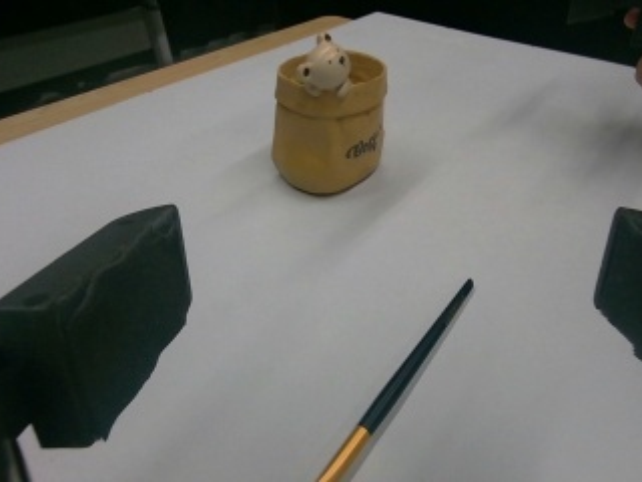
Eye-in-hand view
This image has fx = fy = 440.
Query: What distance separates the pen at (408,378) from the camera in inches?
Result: 7.9 inches.
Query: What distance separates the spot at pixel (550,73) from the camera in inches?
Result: 19.5 inches.
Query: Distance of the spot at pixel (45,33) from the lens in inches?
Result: 65.1 inches.
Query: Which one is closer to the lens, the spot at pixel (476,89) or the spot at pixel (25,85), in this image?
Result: The spot at pixel (476,89).
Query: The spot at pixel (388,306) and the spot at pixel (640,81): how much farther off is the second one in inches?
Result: 4.1 inches.
